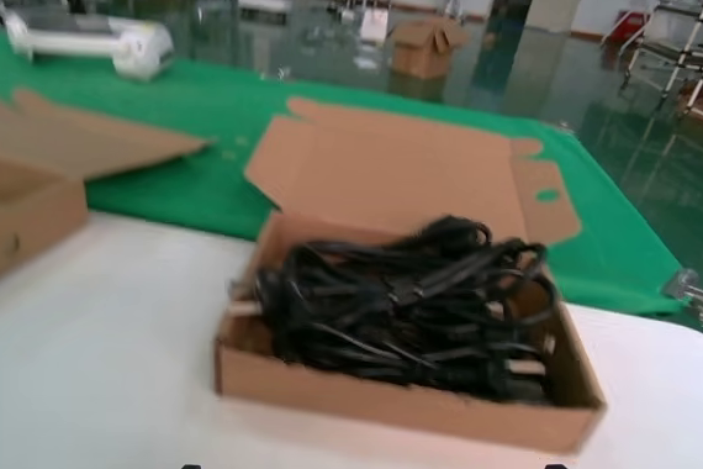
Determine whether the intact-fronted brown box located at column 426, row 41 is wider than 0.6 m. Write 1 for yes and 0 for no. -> 0
